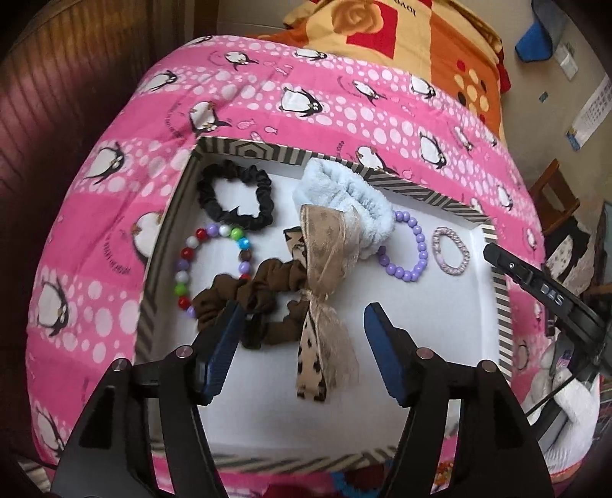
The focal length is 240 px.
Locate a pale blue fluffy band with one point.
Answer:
(344, 195)

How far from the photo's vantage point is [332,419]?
5.56 inches

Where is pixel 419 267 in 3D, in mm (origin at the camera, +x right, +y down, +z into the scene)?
(108, 15, 199)

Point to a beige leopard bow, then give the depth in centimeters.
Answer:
(322,304), 13.8 centimeters

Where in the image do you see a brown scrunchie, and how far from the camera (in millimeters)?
(253,299), 139 millimeters

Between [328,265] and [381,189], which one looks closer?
[328,265]

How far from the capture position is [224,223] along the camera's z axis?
6.75 inches

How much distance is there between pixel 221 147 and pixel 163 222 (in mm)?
81

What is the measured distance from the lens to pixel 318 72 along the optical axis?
0.268m

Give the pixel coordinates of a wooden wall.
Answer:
(57, 96)

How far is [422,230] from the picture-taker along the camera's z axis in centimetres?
22.4

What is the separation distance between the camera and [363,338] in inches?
6.67

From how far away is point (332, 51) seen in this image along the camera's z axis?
30.3 centimetres

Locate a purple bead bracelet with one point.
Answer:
(409,249)

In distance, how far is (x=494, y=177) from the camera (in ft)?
1.007

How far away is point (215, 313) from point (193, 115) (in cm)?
19.8

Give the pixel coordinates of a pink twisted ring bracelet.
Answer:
(451, 251)

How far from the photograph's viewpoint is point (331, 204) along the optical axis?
0.160 meters

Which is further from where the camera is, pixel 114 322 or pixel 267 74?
pixel 267 74

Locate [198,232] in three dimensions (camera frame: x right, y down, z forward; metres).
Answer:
(-0.076, -0.013, 0.158)

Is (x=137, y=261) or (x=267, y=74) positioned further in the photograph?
(x=267, y=74)

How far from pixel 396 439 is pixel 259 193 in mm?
240

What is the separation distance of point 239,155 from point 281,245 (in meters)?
0.083
